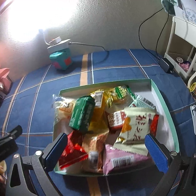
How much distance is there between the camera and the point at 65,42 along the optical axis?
30.7cm

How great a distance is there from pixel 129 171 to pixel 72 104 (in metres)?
0.193

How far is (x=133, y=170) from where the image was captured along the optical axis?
0.413 ft

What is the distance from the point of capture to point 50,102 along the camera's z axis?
292mm

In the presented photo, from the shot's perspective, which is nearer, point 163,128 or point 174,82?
point 163,128

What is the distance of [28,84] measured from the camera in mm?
393

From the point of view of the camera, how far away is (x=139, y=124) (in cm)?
14.7

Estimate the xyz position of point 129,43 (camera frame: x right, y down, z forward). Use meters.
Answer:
(0.161, -0.300, 0.417)

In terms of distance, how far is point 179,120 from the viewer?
0.192m

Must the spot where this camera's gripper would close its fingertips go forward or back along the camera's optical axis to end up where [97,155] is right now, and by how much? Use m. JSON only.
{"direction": "forward", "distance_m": 0.021}

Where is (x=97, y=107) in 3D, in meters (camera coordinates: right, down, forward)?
(-0.001, 0.020, 0.200)

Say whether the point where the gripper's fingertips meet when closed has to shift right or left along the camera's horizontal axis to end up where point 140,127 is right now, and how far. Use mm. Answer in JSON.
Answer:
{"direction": "right", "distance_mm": 64}

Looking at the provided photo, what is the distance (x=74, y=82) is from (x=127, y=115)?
0.232 m

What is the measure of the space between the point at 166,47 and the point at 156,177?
66.4cm

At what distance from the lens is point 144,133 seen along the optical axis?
139 millimetres

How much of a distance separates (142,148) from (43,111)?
30.3cm

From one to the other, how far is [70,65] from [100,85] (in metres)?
0.228

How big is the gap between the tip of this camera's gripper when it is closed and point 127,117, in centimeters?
5.6

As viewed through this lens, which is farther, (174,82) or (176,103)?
(174,82)

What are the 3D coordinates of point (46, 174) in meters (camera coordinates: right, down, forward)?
(-0.038, 0.052, 0.040)

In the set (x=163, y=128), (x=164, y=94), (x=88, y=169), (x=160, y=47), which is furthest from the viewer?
(x=160, y=47)

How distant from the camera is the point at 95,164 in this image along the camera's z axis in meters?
0.139

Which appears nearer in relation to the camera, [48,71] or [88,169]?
[88,169]

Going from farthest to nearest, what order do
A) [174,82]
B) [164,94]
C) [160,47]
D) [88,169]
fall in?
[160,47] > [174,82] > [164,94] > [88,169]

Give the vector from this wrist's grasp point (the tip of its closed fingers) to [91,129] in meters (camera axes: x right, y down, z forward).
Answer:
(-0.026, 0.019, 0.067)

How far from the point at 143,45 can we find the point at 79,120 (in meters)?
0.521

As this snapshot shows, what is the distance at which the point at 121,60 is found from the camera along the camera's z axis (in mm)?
382
